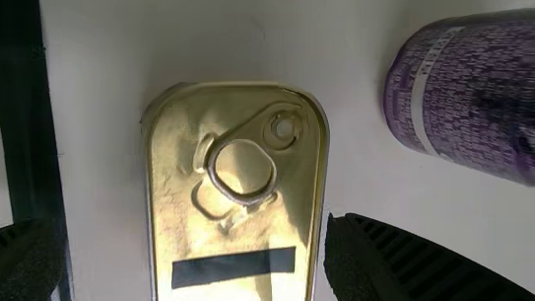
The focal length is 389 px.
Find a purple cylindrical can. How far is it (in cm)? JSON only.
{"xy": [470, 95], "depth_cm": 12.4}
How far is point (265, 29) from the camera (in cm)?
15.0
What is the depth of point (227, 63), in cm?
15.1
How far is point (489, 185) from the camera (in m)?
0.20
